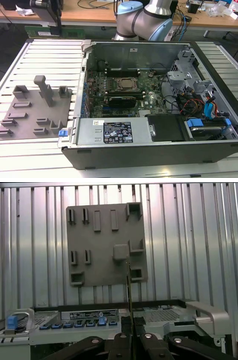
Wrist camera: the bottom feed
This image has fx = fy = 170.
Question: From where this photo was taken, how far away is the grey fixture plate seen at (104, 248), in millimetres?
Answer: 450

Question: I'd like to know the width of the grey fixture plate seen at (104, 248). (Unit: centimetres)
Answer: 20.2

